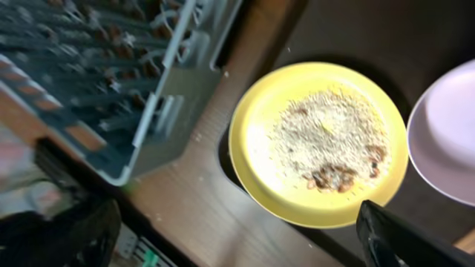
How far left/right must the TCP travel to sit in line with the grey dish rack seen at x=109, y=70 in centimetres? 19.8 left
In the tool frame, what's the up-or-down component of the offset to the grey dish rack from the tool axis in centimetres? 0.4 up
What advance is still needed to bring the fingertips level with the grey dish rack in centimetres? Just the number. 30.5
